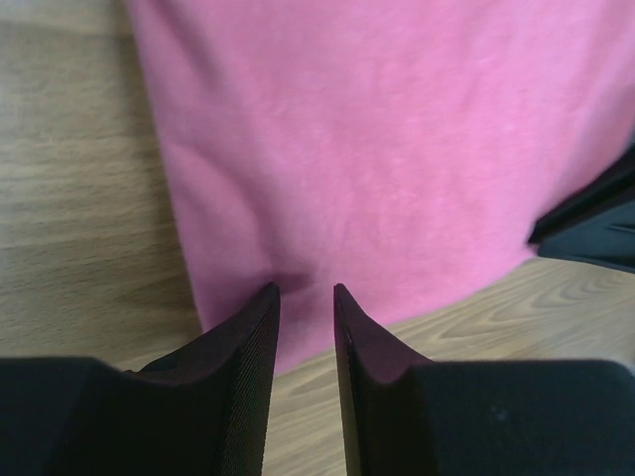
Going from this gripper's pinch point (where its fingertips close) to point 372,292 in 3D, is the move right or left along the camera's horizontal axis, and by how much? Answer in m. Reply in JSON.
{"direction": "right", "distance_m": 0.029}

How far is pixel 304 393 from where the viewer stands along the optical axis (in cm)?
19.1

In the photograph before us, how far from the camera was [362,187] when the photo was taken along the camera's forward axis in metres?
0.15

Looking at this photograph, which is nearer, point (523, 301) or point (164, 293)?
point (164, 293)

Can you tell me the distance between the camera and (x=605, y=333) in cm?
38.6

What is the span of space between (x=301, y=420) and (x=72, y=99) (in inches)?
6.73

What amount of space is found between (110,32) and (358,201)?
0.10m

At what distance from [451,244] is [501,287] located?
0.08m

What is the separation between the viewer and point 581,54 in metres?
0.18

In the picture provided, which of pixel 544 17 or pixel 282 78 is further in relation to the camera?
pixel 544 17

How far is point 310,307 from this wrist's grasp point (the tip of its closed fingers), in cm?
1.5

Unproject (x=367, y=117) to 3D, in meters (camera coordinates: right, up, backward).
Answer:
(0.017, 0.045, -0.140)

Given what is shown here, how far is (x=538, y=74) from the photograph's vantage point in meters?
0.17

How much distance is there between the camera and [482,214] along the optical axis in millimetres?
194

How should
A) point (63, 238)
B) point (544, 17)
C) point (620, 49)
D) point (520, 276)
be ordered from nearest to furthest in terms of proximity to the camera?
point (63, 238) → point (544, 17) → point (620, 49) → point (520, 276)

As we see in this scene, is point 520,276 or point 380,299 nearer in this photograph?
point 380,299

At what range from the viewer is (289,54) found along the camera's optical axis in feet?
0.38

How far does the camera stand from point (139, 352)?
138 mm

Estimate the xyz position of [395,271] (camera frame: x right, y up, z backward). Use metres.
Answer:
(0.034, -0.013, -0.177)

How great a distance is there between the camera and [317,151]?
0.13 metres

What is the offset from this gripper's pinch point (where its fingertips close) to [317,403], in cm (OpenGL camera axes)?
(0.4, -6.6, -5.0)

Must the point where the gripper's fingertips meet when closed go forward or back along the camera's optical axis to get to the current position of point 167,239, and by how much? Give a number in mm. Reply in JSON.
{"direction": "back", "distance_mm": 23}

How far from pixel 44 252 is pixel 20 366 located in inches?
3.65

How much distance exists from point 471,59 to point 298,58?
0.07 metres

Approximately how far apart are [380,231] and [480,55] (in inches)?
3.16

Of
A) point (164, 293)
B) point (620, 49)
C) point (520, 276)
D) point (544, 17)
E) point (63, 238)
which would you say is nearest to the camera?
point (63, 238)

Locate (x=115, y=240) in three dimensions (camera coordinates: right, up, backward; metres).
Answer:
(-0.063, 0.001, -0.119)
